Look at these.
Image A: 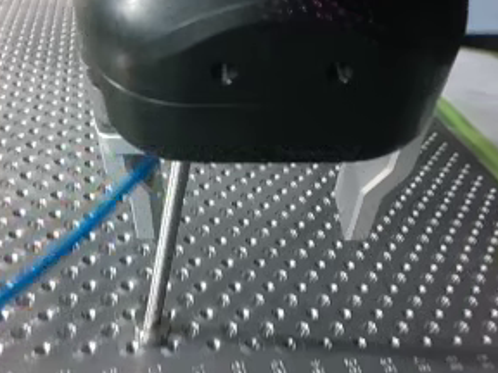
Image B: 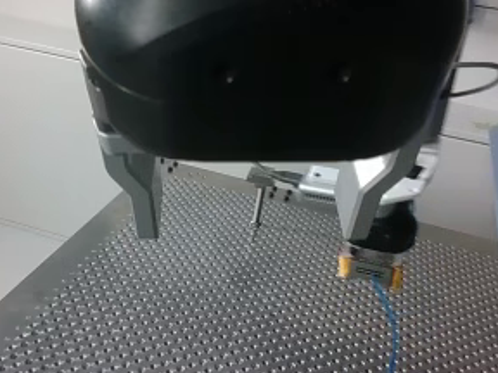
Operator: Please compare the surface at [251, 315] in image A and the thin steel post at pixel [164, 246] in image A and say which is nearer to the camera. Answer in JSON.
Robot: {"result": "thin steel post at pixel [164, 246] in image A"}
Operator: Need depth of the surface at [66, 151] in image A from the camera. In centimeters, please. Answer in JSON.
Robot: {"result_cm": 37.0}
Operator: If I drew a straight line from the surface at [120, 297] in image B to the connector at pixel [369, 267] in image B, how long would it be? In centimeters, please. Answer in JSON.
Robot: {"result_cm": 33.0}
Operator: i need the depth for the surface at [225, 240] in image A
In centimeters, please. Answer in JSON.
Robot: {"result_cm": 32.7}
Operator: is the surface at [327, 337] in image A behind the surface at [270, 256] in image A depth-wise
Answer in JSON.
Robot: {"result": false}
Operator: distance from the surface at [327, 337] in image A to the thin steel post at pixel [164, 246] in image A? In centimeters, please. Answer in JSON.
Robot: {"result_cm": 11.0}
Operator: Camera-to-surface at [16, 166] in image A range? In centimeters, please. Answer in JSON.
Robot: {"result_cm": 34.1}
